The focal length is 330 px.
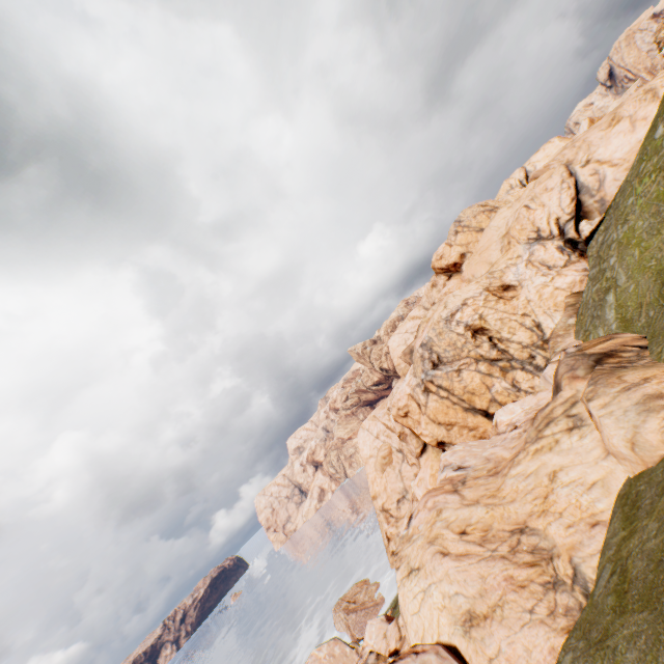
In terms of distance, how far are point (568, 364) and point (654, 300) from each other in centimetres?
582

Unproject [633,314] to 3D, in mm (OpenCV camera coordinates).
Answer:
(18823, -1069, 20734)

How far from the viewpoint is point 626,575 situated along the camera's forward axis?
1022 centimetres

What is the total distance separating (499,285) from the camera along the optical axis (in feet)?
128

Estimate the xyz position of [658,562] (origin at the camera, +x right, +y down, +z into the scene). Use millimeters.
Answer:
(9068, 6415, 9227)

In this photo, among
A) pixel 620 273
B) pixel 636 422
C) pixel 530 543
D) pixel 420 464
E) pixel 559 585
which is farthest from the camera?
pixel 420 464

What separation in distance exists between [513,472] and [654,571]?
990cm

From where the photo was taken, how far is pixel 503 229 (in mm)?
42656

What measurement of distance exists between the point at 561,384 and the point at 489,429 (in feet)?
62.0

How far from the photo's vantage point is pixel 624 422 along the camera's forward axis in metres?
13.8

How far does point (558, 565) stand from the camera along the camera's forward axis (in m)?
13.1

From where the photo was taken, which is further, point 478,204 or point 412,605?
point 478,204

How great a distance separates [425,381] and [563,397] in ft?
70.4

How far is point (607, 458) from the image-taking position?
15.1m

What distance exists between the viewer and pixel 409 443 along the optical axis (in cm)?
4859

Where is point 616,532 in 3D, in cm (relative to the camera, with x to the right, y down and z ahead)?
(1037, 731, 1209)

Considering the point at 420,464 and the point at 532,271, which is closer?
the point at 532,271

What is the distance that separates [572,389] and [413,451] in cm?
3244

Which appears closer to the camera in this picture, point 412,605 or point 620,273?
point 412,605

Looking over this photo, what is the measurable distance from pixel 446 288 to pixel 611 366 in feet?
129

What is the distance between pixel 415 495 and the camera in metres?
45.8

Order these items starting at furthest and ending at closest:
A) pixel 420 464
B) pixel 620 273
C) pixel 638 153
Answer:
pixel 420 464 > pixel 638 153 > pixel 620 273

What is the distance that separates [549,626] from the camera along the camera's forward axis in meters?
11.9
